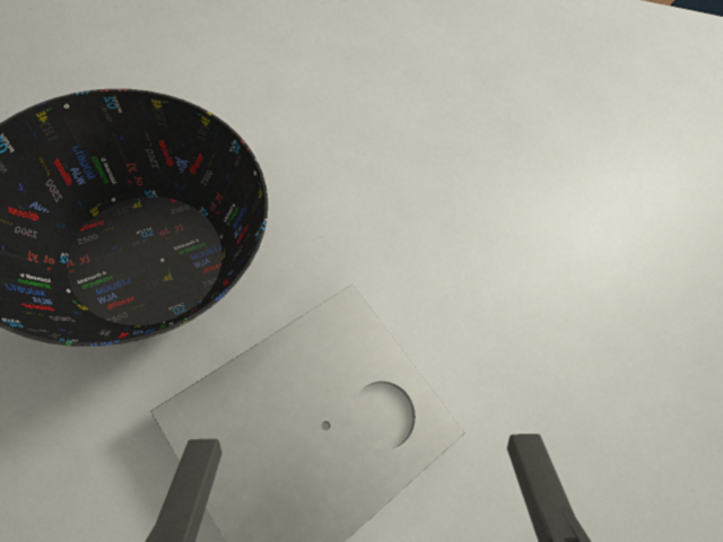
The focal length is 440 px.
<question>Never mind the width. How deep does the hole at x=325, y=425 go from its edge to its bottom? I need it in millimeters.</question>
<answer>roughly 4mm</answer>
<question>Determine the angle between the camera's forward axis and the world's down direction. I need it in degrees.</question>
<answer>roughly 27°</answer>
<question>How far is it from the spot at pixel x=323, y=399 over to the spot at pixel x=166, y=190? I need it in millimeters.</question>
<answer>roughly 163mm</answer>
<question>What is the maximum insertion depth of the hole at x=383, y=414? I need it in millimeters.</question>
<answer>roughly 5mm</answer>
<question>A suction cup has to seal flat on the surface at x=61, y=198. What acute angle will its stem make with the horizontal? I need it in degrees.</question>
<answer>roughly 26°</answer>
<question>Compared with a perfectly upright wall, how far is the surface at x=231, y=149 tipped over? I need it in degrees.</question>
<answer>roughly 20°</answer>
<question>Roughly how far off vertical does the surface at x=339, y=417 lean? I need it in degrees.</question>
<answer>roughly 90°</answer>
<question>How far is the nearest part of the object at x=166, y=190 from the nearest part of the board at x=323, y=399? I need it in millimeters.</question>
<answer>roughly 30mm</answer>
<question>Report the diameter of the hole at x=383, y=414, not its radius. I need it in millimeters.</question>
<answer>roughly 35mm</answer>
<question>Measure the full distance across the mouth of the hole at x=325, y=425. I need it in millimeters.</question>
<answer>roughly 5mm</answer>
